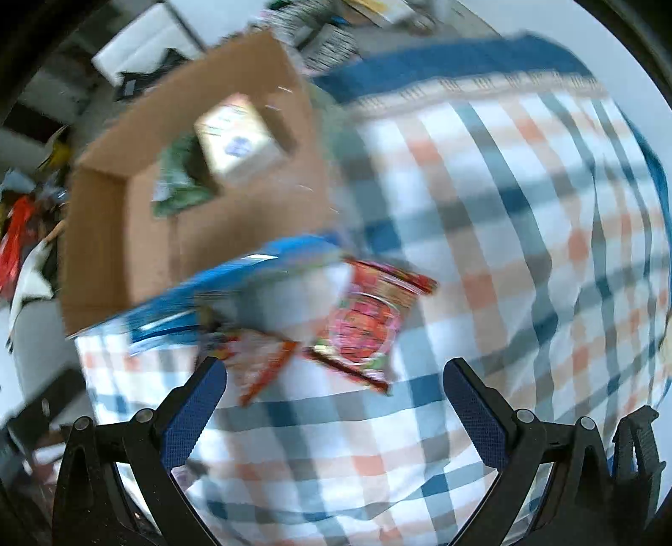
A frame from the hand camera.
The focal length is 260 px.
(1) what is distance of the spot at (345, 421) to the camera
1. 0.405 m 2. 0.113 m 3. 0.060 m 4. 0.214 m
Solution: 4
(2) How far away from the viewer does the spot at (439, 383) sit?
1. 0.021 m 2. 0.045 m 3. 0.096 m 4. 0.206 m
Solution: 4
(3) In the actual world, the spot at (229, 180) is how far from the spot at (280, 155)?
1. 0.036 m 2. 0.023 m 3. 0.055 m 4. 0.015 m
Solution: 3
